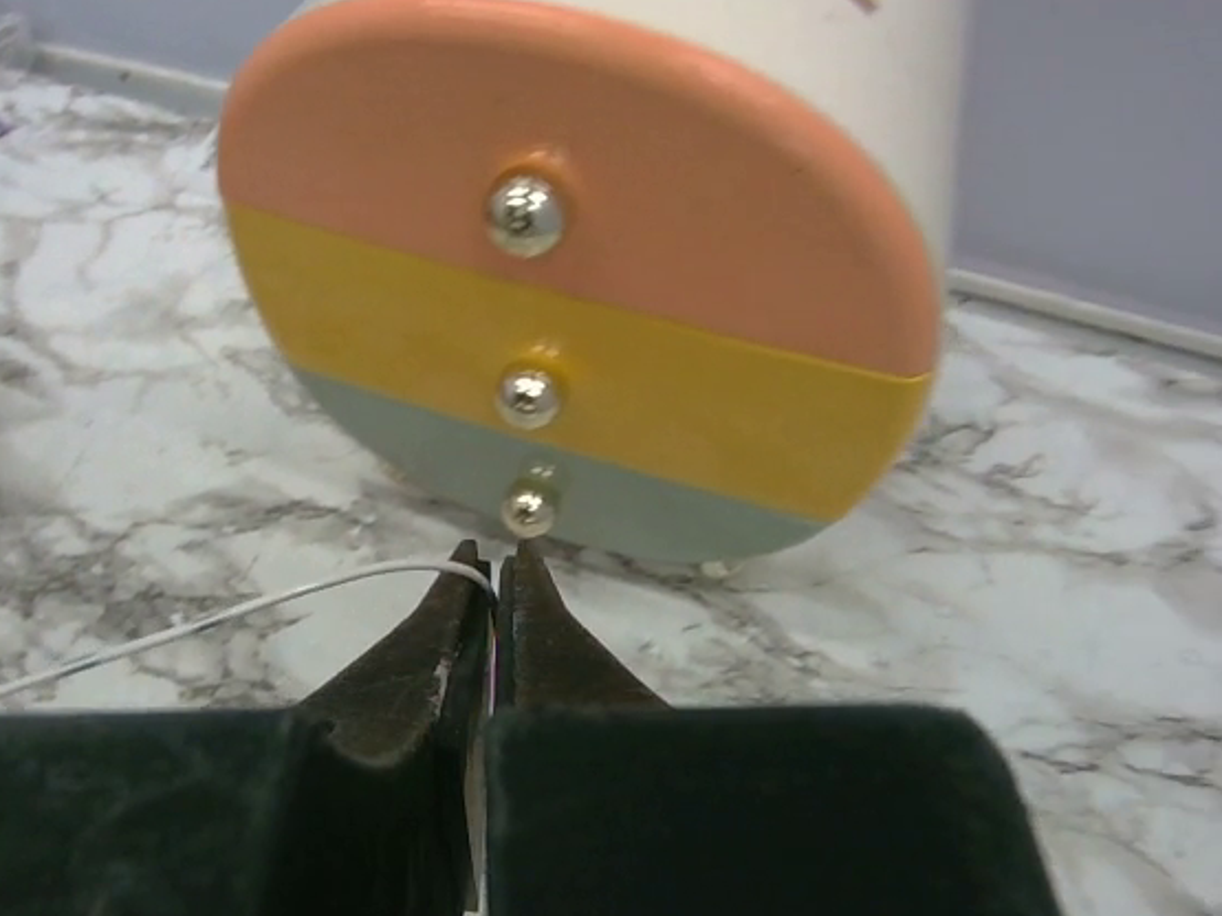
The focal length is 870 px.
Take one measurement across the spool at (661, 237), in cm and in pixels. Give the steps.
Actual size ~ 21.3 cm
Opposite edges: (234, 237), (947, 237)
Size in the image = 947 - 234 = 713 px
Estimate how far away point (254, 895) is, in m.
0.035
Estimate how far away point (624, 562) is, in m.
0.395
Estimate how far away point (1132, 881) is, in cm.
32.4
